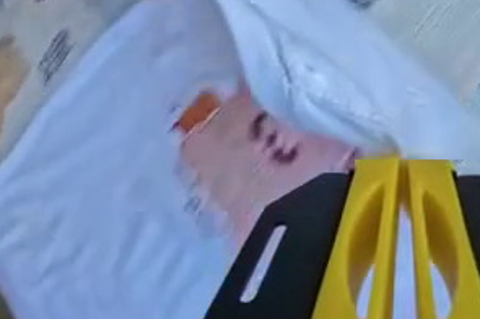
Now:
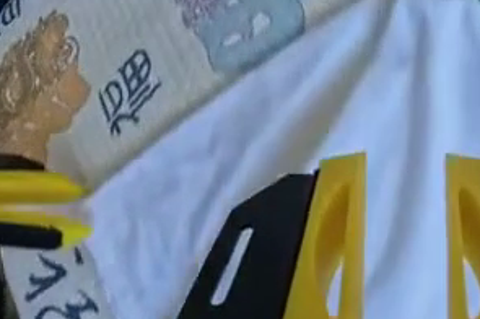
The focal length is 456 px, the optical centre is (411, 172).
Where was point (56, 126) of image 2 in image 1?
[8, 100]
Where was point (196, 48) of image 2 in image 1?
[94, 17]
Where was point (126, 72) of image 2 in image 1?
[54, 44]
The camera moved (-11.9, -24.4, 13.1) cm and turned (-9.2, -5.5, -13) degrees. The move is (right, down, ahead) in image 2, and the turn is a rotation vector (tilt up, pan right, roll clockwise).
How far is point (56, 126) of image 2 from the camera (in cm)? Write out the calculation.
Match in image 1: (8, 100)
Lens distortion: too large to triangulate
Depth ~ 35.1 cm
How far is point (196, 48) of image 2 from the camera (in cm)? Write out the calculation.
Match in image 1: (94, 17)
Lens distortion: too large to triangulate
Depth ~ 32.3 cm
